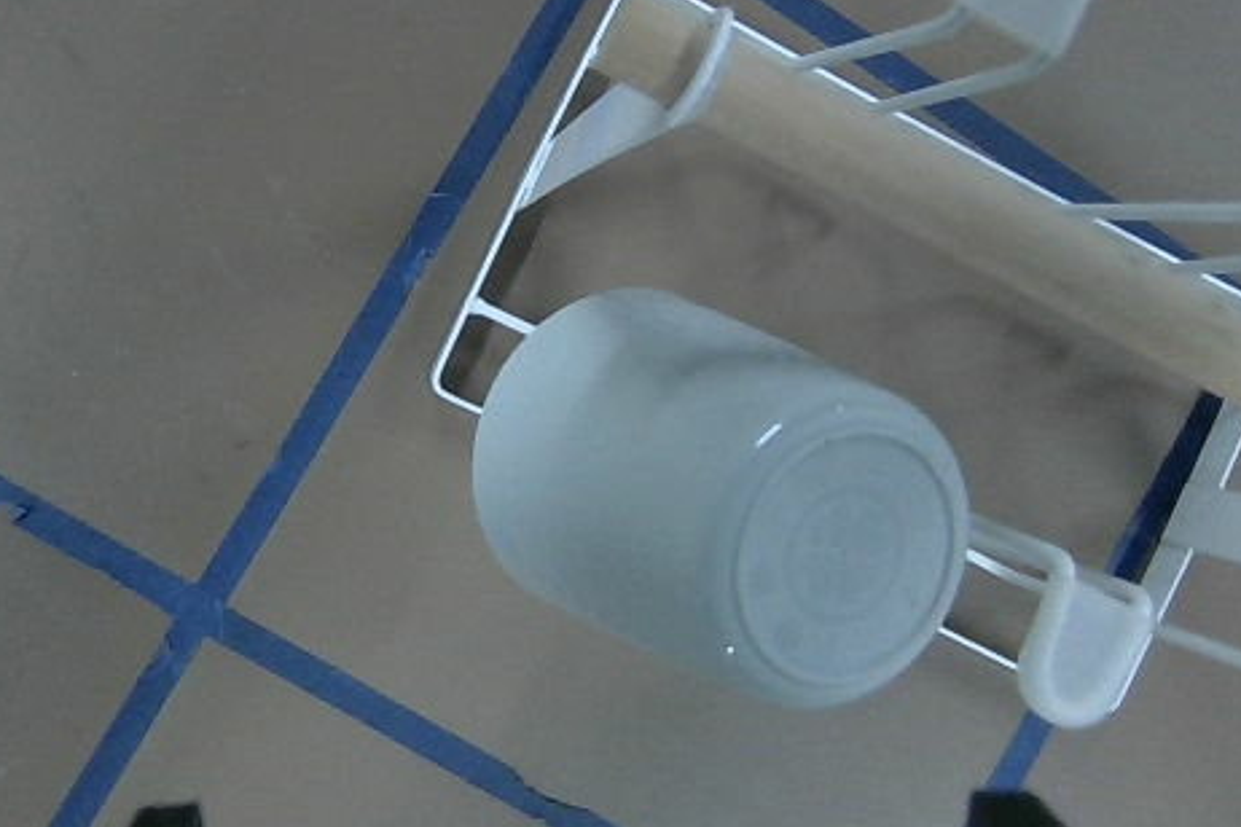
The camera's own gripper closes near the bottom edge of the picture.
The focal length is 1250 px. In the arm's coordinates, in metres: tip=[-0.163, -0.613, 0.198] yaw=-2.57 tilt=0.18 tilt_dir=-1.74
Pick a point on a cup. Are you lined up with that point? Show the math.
Cup: at (723, 498)
Going straight down, the gripper lands at: (444, 594)
Error right in the picture ≈ 0.033 m
Error up in the picture ≈ 0.038 m
Picture right, in the arm's axes = (cos(yaw), sin(yaw)) = (cos(-2.57), sin(-2.57)) = (-0.841, -0.541)
Picture up, in the arm's axes = (-sin(yaw), cos(yaw)) = (0.541, -0.841)
Move = error right × picture right + error up × picture up = 0.033 × (-0.841, -0.541) + 0.038 × (0.541, -0.841) = (-0.007, -0.050) m
Goal = tip + move = (-0.163, -0.613) + (-0.007, -0.050) = (-0.170, -0.663) m
Distance to move = √((-0.007)² + (-0.050)²) = 0.050 m
Lined up (within 0.02 m)? 0.050 ≥ 0.02, so no
